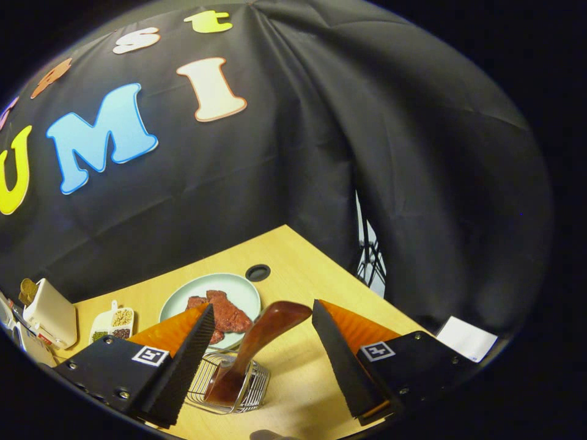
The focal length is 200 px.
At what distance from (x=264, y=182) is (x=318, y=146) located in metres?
0.228

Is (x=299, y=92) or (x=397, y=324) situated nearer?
(x=397, y=324)

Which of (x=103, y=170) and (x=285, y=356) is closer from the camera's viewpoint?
(x=285, y=356)

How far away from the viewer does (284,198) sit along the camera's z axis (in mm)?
670

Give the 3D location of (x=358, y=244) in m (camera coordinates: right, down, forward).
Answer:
(0.285, 0.119, 0.827)

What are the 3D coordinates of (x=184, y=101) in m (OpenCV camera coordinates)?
(-0.305, -0.415, 0.423)

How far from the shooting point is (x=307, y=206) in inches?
26.78

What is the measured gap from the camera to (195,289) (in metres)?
0.359

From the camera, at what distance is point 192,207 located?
526 mm

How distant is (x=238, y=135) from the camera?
1.755ft

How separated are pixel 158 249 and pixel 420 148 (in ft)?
2.764

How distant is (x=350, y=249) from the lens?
0.802 m

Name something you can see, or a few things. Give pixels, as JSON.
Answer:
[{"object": "wire holder", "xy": [253, 390]}]

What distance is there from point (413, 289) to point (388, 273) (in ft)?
0.397

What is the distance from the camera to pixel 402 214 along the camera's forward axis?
530mm

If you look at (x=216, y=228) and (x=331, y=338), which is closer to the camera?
(x=331, y=338)

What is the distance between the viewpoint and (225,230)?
598mm

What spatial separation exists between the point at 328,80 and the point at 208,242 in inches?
28.74
